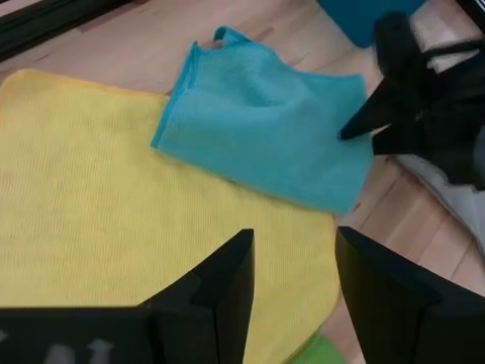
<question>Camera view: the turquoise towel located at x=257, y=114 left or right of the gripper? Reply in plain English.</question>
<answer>Horizontally, the turquoise towel located at x=257, y=114 is offset from the gripper to the left.</answer>
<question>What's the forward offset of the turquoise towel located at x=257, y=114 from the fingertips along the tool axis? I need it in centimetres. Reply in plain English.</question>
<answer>The approach depth from the fingertips to the turquoise towel located at x=257, y=114 is about 20.4 cm.</answer>
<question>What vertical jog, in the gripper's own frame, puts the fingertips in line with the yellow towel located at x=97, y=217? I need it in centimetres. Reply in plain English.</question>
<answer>For the arm to point straight at the yellow towel located at x=97, y=217, its up/down shift in the gripper frame is 5.9 cm down.</answer>
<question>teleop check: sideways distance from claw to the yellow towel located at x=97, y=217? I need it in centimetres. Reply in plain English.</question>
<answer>The side-to-side move that centers the gripper on the yellow towel located at x=97, y=217 is 14.4 cm left.</answer>
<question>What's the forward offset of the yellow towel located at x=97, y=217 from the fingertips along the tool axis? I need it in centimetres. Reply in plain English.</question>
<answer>The approach depth from the fingertips to the yellow towel located at x=97, y=217 is about 14.1 cm.</answer>
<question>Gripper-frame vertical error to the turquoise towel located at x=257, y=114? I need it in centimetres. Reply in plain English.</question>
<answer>In the wrist camera image, the vertical offset of the turquoise towel located at x=257, y=114 from the gripper's pointing line is 1.4 cm up.</answer>
